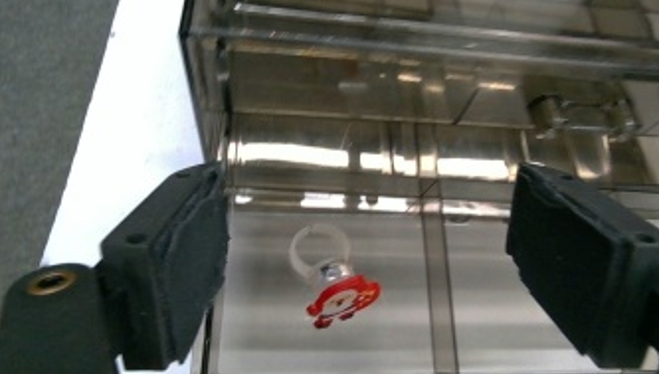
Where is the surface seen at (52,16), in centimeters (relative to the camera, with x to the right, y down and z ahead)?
(-72.1, -44.4, 113.0)

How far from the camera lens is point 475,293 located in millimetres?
189

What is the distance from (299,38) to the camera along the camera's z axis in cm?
10.8

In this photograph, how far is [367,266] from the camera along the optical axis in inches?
7.41

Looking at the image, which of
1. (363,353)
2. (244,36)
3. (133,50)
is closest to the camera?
(244,36)

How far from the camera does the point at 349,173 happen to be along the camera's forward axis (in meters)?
0.204

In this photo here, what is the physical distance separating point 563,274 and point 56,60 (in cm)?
126.9

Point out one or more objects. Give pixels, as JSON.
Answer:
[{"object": "small toy ring", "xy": [333, 281]}]

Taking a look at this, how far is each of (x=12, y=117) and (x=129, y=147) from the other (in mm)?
1022

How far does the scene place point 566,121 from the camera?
0.414 feet

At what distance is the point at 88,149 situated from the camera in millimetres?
200

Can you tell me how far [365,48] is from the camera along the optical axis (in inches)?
4.36

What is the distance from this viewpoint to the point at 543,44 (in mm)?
118

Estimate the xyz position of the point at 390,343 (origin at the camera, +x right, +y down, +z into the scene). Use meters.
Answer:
(0.025, 0.064, 0.175)

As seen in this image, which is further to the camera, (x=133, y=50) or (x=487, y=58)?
(x=133, y=50)

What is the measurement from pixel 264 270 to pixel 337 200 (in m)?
0.046

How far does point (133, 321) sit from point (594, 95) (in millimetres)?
135

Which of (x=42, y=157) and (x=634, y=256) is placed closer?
(x=634, y=256)
